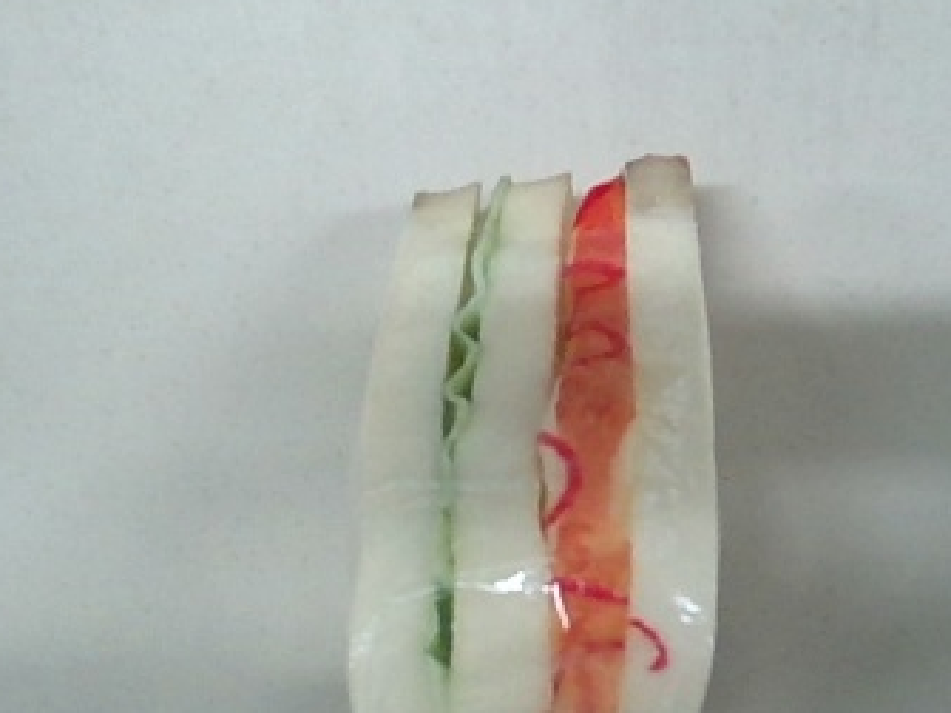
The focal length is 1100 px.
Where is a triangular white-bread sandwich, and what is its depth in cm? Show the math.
Location: (537, 509)
Endpoints: (354, 630), (712, 644)
Apparent size = sqrt((712 - 354)^2 + (644 - 630)^2) = 358 px
Actual size ≈ 4.6 cm
Depth = focal length * actual size / apparent size = 1100 * 4.6 / 358 = 14.1 cm
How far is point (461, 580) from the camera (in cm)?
14.2
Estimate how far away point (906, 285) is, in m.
0.213
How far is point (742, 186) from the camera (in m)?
0.208
